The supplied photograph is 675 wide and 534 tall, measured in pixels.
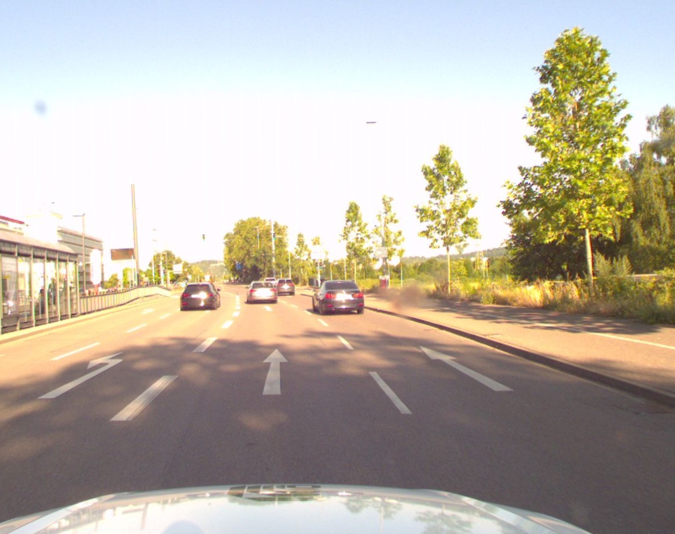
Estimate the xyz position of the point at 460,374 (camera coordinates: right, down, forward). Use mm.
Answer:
(1815, 1632, 9036)

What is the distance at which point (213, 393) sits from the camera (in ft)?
25.0

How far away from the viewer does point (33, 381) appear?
28.2 ft

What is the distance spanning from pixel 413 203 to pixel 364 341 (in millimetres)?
18694

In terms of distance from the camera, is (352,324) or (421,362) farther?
(352,324)

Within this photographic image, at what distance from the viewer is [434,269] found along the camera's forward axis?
32589mm

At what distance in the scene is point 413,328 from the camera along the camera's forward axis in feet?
54.9

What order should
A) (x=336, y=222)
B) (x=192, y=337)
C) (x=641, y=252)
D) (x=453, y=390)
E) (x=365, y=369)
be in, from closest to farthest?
(x=453, y=390) → (x=365, y=369) → (x=192, y=337) → (x=641, y=252) → (x=336, y=222)

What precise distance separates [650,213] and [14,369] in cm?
5396

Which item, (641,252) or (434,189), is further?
(641,252)

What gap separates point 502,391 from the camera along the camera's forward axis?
25.4ft

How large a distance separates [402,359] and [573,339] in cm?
357

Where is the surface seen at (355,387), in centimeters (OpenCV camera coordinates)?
(19, 164, 798)

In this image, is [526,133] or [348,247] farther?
[348,247]

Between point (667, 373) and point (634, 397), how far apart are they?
109 centimetres

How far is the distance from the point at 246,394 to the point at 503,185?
1479 centimetres

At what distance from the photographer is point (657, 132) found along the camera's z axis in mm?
53694

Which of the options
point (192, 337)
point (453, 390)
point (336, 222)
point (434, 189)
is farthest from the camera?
point (336, 222)

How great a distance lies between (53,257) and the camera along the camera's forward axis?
20487 millimetres

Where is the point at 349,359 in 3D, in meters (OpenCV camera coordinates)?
(0.14, 1.70, 10.69)

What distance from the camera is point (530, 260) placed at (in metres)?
76.5

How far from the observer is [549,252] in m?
66.0

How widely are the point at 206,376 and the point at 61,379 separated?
2.38 metres
